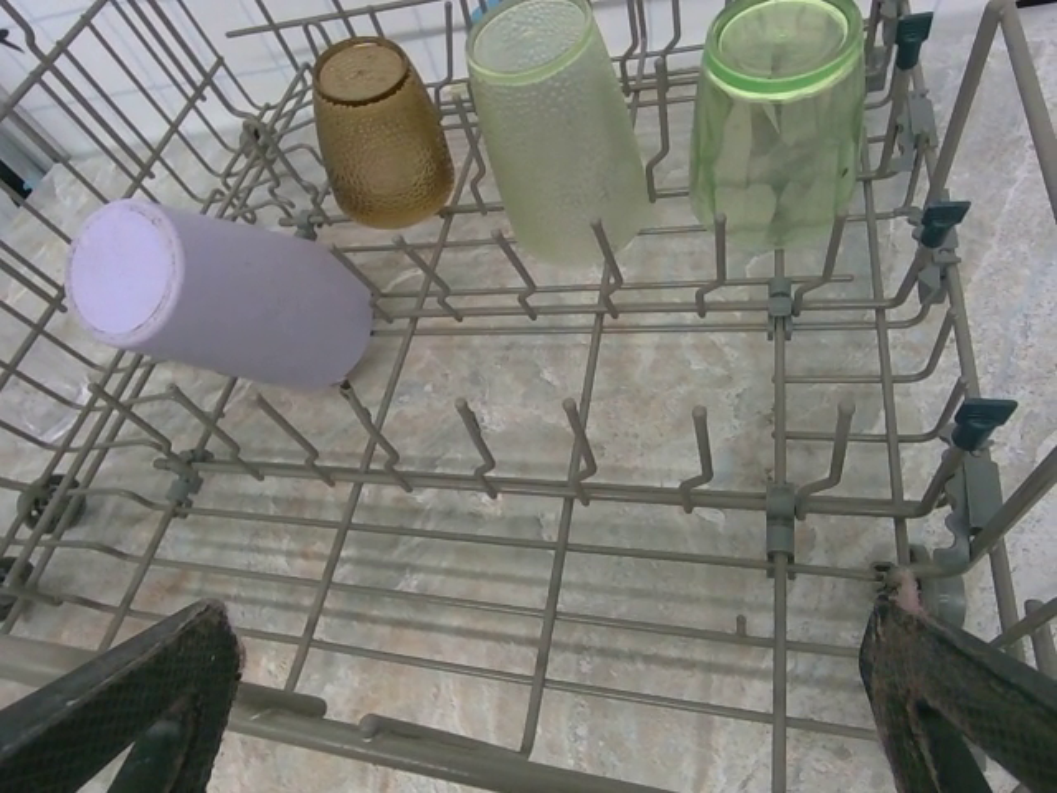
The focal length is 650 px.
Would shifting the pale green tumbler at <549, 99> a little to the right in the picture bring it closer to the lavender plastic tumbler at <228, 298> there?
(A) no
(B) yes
(A)
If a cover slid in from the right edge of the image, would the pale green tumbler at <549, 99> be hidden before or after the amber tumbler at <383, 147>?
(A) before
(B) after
(A)
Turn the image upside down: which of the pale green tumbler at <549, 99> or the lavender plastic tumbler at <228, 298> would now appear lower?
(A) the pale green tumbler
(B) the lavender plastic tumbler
(A)
